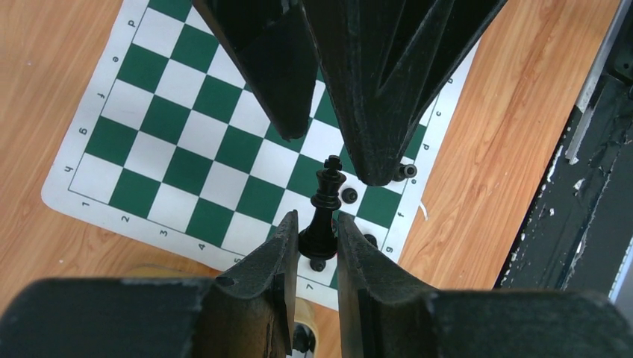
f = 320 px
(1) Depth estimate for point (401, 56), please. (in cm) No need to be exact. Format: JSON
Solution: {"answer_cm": 9}
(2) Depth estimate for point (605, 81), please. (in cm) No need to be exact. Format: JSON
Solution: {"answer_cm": 36}
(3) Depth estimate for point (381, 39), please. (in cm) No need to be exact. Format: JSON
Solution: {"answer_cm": 8}
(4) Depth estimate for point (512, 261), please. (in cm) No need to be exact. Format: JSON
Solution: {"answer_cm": 34}
